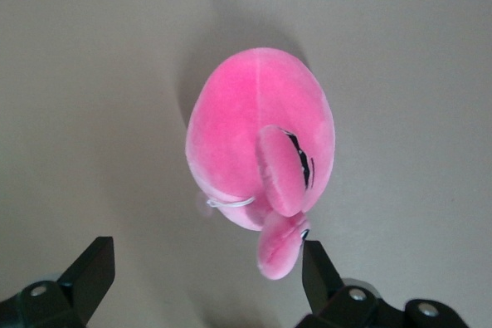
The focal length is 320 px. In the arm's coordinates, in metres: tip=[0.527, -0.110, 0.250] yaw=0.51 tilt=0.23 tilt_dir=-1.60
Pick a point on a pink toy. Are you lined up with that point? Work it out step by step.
Pink toy: pixel (260, 140)
Going straight down, the gripper lands at: (231, 175)
Error right in the picture ≈ 0.024 m
Error up in the picture ≈ 0.041 m
Picture right, in the arm's axes = (cos(yaw), sin(yaw)) = (cos(0.51), sin(0.51)) = (0.873, 0.488)
Picture up, in the arm's axes = (-sin(yaw), cos(yaw)) = (-0.488, 0.873)
Move = error right × picture right + error up × picture up = 0.024 × (0.873, 0.488) + 0.041 × (-0.488, 0.873) = (0.001, 0.048) m
Goal = tip + move = (0.527, -0.110) + (0.001, 0.048) = (0.528, -0.062) m
Length of the move = √(0.001² + 0.048²) = 0.048 m
Lined up (within 0.02 m)? 0.048 ≥ 0.02, so no
